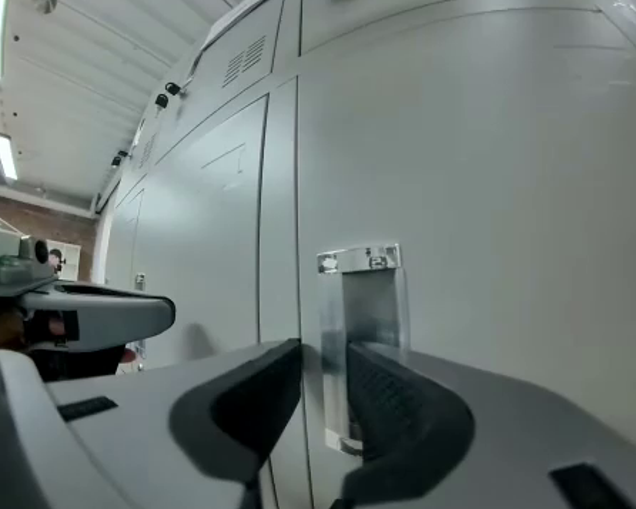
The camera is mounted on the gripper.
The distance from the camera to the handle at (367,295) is 11 cm.
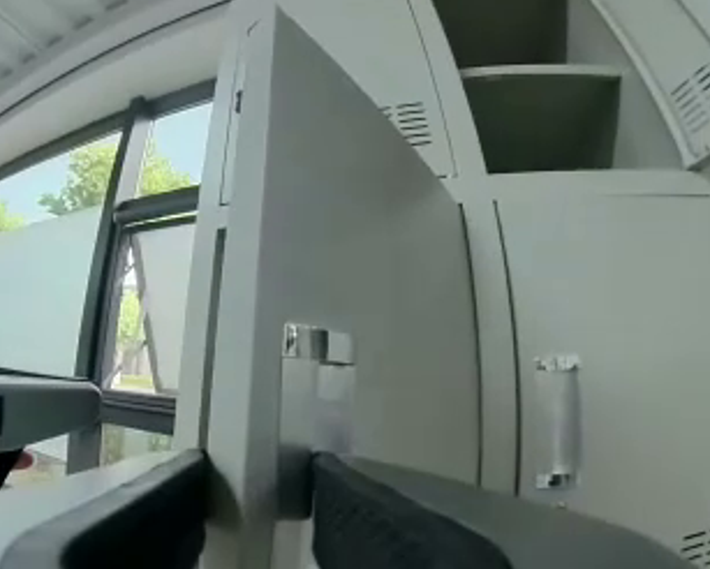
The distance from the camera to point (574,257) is 31 cm.
